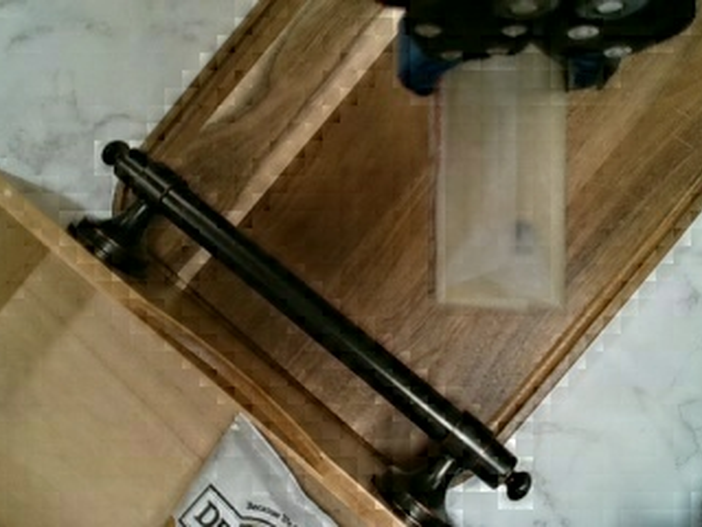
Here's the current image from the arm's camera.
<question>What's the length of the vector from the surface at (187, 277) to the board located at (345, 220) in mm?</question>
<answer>approx. 115 mm</answer>
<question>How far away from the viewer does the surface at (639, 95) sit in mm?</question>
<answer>approx. 433 mm</answer>
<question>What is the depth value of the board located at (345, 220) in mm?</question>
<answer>approx. 451 mm</answer>
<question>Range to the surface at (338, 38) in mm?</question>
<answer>approx. 463 mm</answer>
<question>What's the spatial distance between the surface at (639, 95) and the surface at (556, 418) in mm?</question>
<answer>approx. 215 mm</answer>
